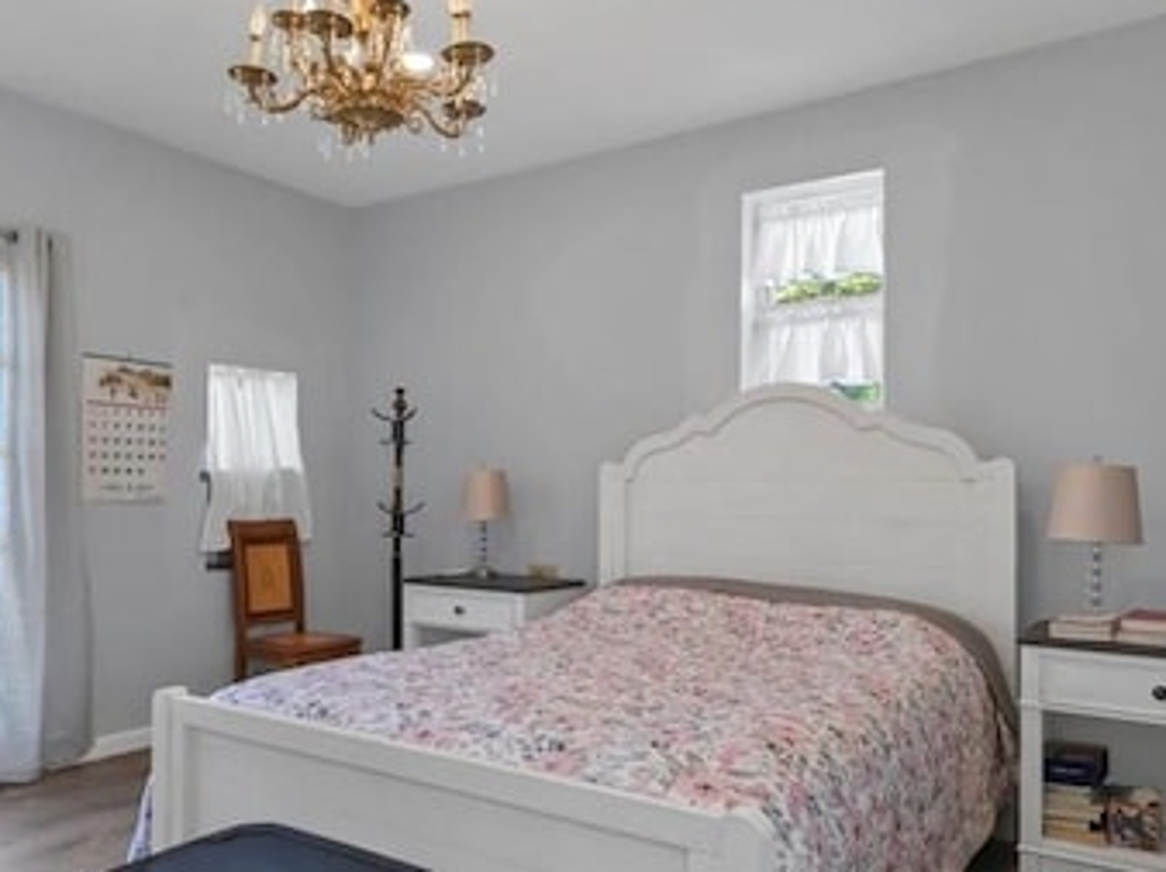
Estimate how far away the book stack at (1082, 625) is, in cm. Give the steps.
Edge pixels: (1047, 626), (1117, 626)
Physical size ≈ 19.6 cm
Size in the image = 1117 - 1047 = 70 px
Focal length ≈ 990 px
Distance = focal length × physical size / size in the image = 990 × 19.6 / 70 = 277.2 cm
